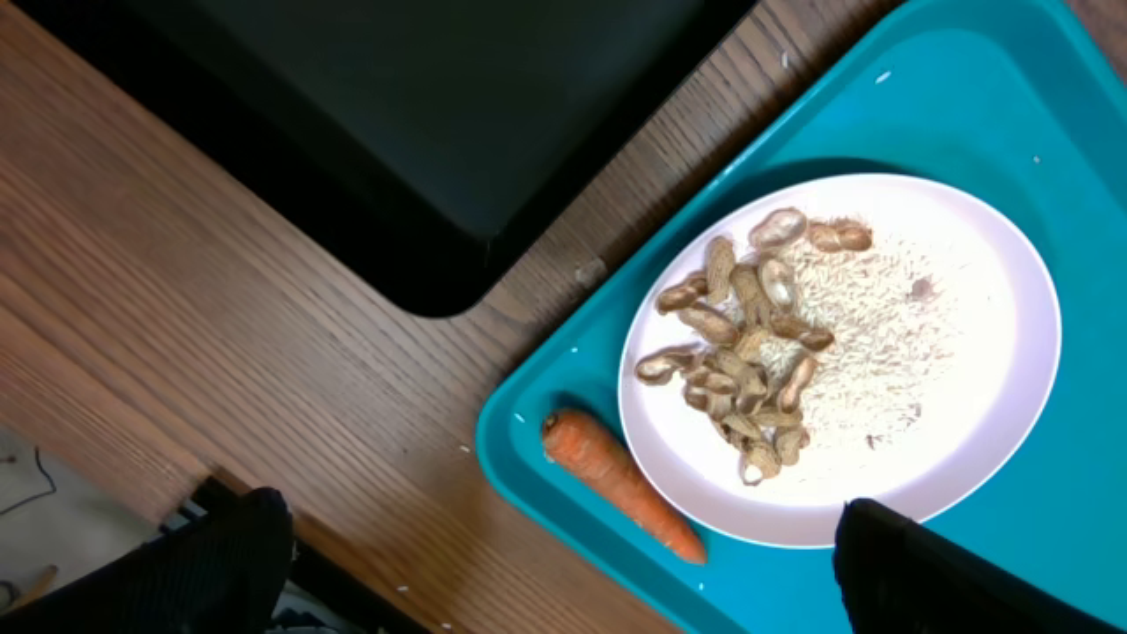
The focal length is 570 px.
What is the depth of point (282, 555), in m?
0.094
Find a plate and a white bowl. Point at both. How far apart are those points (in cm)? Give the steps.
Plate: pixel (909, 457), depth ≈ 27.8 cm
White bowl: pixel (772, 513), depth ≈ 29.3 cm
Gap in the image plane ≈ 7.0 cm
Depth gap = 29.3 - 27.8 = 1.5 cm
Distance = √(gap in the image plane² + depth gap²) = √(7.0² + 1.5²) = 7.2 cm
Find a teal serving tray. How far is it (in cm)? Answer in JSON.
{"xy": [972, 99], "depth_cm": 22.1}
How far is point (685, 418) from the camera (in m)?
0.275
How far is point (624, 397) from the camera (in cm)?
25.9
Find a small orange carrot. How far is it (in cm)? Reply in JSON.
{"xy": [585, 449], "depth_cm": 26.3}
